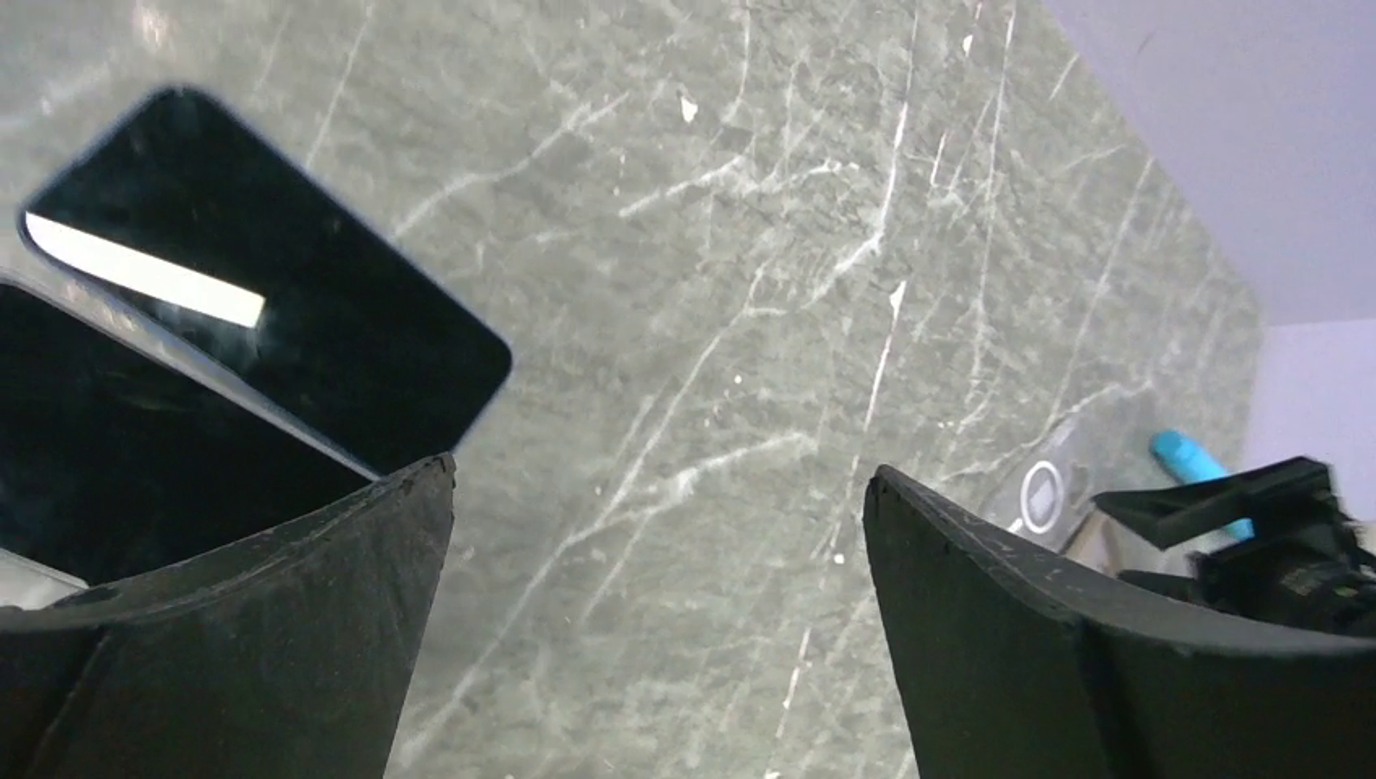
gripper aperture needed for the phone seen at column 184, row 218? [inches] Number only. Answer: 2.6
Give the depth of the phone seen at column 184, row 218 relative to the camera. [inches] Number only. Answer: 8.7
